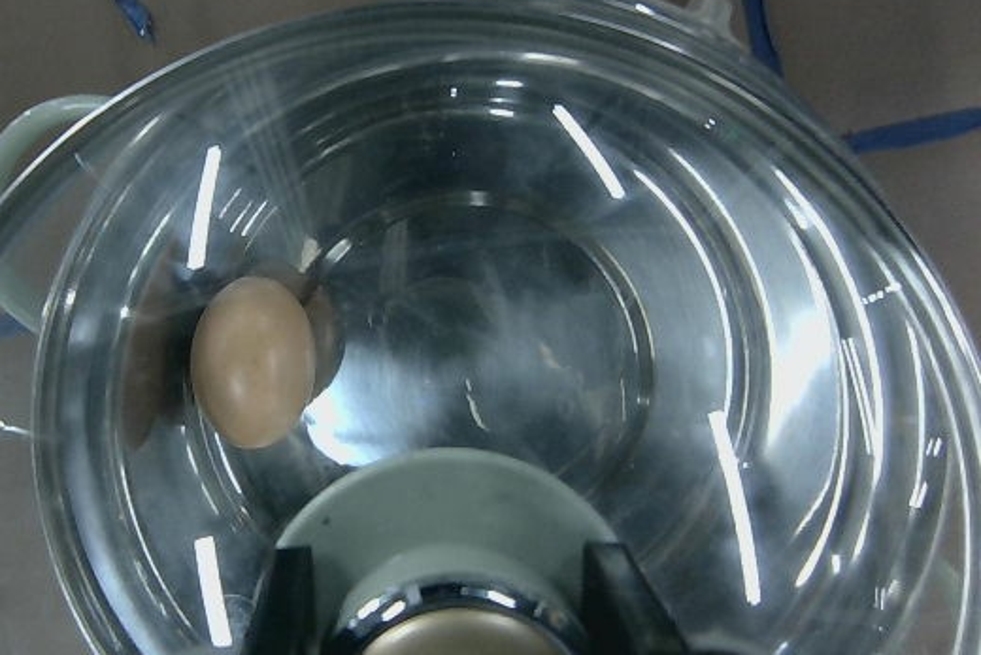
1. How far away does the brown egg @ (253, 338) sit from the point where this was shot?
~29 cm
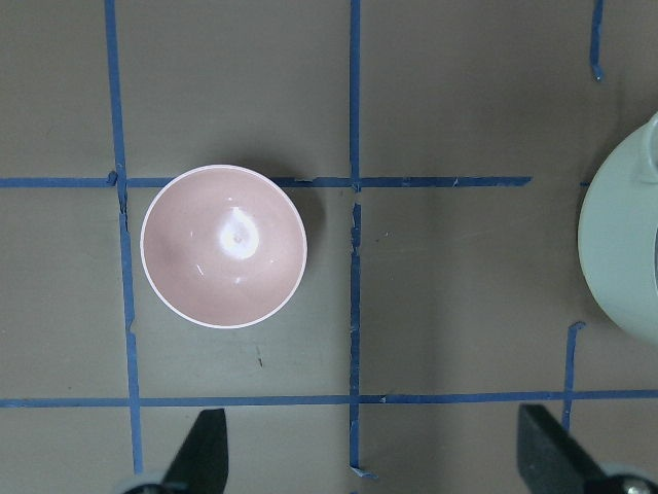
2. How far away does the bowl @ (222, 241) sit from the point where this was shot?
~49 cm
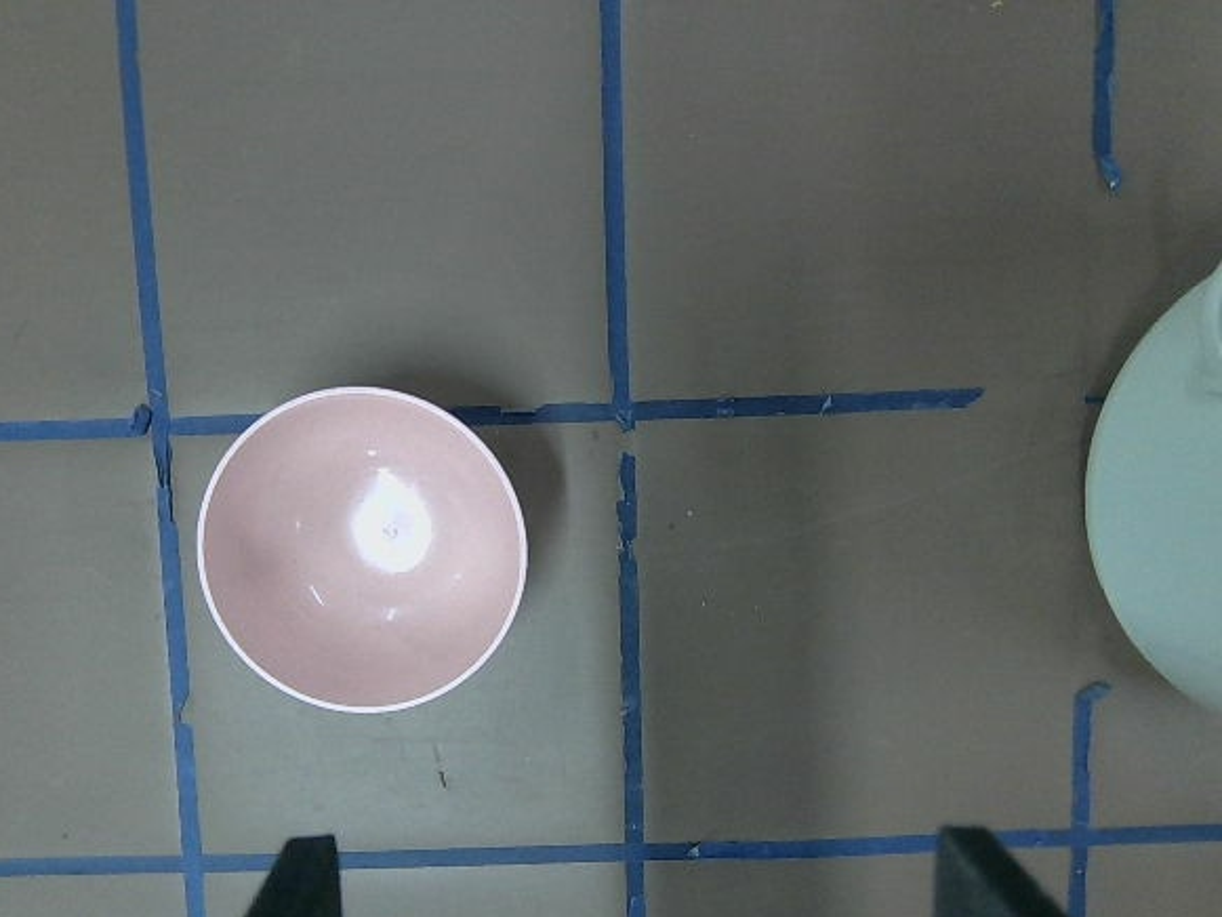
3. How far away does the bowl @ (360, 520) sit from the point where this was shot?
~50 cm
